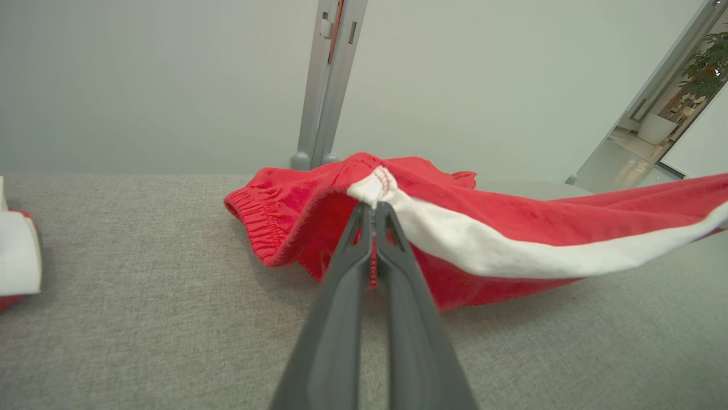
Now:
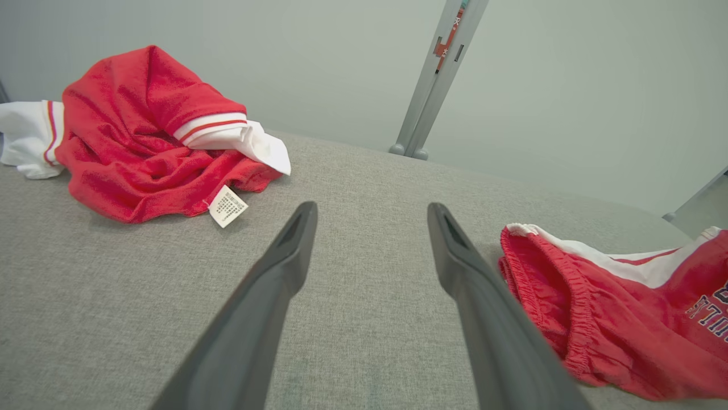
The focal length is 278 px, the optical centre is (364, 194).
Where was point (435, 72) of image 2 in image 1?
[328, 59]
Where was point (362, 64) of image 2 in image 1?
[228, 54]
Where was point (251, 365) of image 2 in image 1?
on the gripper
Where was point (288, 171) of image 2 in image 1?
[34, 286]
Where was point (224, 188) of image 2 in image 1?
out of view
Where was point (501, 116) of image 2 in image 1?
[412, 104]
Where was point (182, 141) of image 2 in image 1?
out of view
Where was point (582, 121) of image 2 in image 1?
[490, 101]
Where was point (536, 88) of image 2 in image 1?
[443, 70]
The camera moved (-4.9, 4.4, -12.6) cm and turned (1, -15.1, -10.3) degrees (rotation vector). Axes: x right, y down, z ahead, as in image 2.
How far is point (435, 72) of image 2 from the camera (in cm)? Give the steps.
Same point in image 1: (328, 59)
Lens distortion: small
Without the rotation = (328, 59) rotated by (-1, 15.1, 10.3) degrees = (426, 66)
Parallax in x = 426 - 435 = -9 px, too small to triangulate
Estimated depth ~ 62.2 cm
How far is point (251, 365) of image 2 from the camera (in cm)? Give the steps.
Same point in image 1: it moves with the camera, so can't triangulate
Estimated depth ~ 5.6 cm
